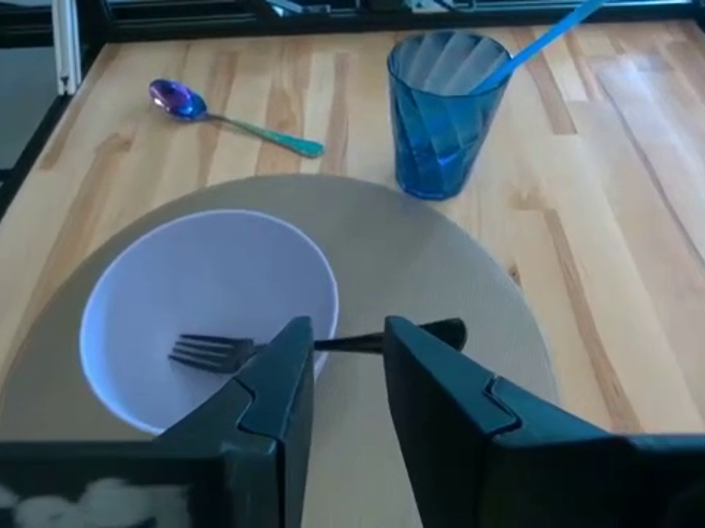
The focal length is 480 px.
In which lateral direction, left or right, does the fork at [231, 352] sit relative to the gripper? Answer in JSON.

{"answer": "left"}

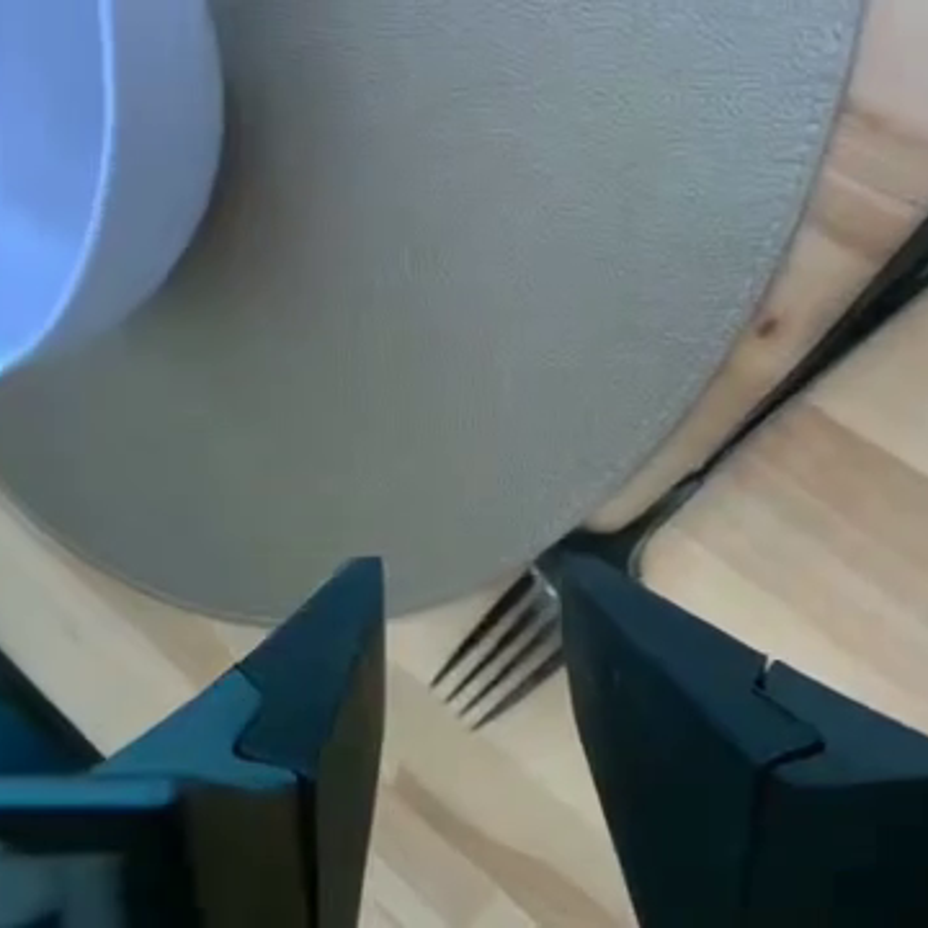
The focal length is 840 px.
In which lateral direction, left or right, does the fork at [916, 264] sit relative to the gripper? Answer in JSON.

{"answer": "right"}

